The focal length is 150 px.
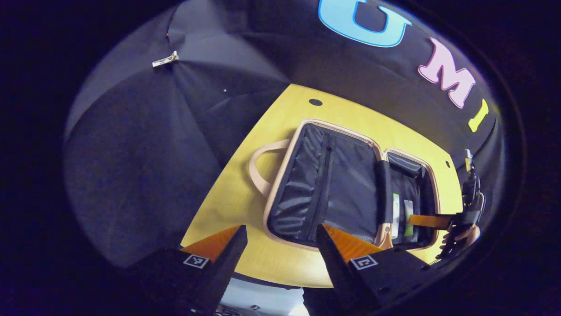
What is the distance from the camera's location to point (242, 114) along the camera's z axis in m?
0.591

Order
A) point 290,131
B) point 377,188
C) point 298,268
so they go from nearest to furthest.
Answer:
point 298,268 < point 377,188 < point 290,131

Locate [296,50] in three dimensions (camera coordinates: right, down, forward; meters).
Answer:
(0.058, -0.453, 0.411)

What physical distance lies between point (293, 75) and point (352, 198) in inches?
22.73

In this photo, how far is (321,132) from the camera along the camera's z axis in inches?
13.28

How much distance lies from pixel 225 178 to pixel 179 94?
1.126 feet

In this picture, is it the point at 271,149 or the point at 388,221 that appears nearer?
the point at 388,221

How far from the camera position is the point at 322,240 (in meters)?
0.109

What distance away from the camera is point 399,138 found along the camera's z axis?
1.540 ft

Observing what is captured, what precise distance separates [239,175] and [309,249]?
210mm

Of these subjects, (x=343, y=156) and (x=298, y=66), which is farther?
(x=298, y=66)

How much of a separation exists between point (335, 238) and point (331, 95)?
2.121 ft

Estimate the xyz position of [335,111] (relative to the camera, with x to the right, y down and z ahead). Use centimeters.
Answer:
(20.7, -19.8, 50.6)

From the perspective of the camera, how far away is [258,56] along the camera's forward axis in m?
0.448

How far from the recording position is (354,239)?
9.3cm

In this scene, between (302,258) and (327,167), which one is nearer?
(302,258)

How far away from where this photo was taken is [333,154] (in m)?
0.306

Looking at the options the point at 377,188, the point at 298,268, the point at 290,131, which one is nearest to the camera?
the point at 298,268

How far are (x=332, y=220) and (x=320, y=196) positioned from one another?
2.04 inches

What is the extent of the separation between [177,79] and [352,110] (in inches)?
25.42

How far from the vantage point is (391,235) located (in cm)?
20.2

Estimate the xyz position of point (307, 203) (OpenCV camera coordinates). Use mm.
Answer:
(44, 86, 232)

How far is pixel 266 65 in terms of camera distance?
0.494 meters
